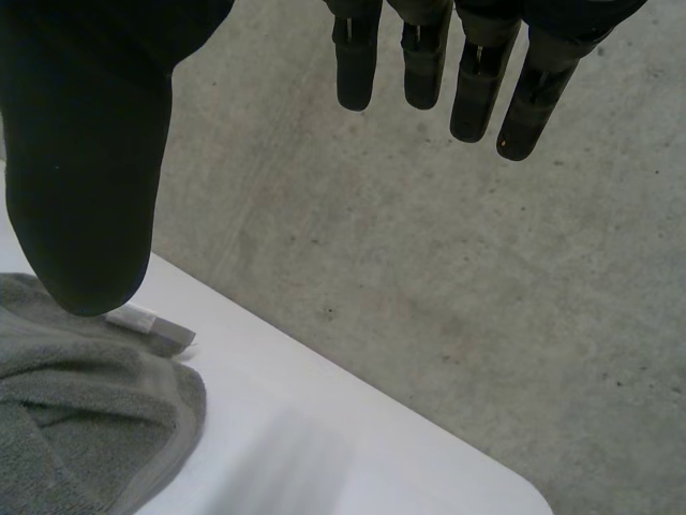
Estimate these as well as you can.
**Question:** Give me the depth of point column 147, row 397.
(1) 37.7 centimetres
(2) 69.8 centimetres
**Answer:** (1) 37.7 centimetres

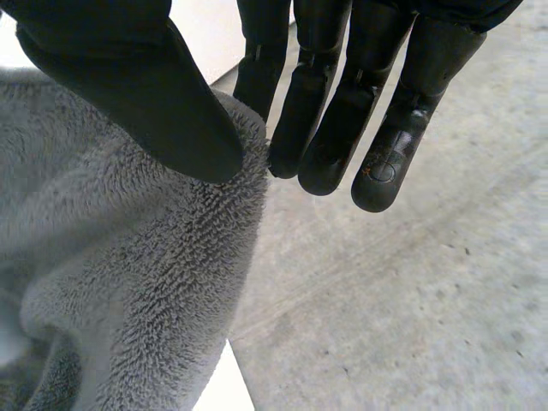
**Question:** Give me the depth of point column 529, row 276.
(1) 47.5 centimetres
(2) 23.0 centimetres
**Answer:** (1) 47.5 centimetres

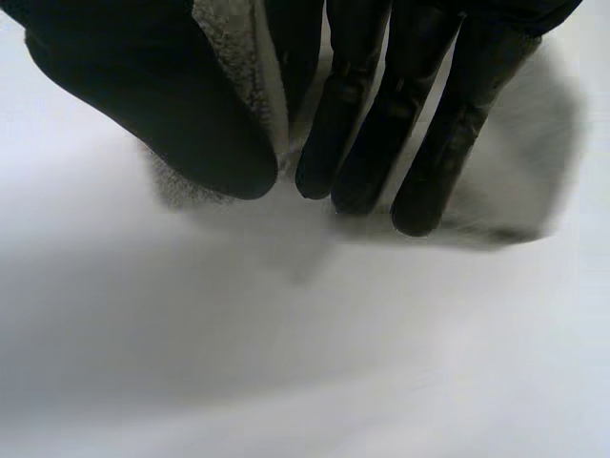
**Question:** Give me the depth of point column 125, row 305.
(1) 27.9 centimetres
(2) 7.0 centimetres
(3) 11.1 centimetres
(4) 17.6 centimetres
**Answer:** (1) 27.9 centimetres

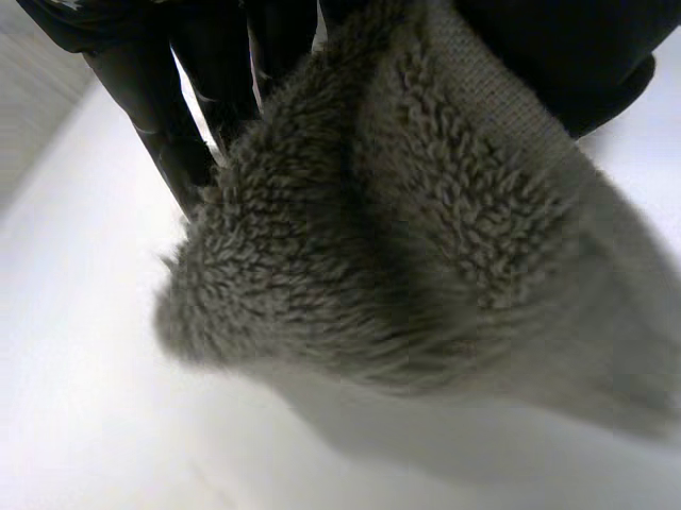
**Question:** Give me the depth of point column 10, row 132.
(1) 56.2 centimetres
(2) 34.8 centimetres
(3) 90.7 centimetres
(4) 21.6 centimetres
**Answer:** (1) 56.2 centimetres

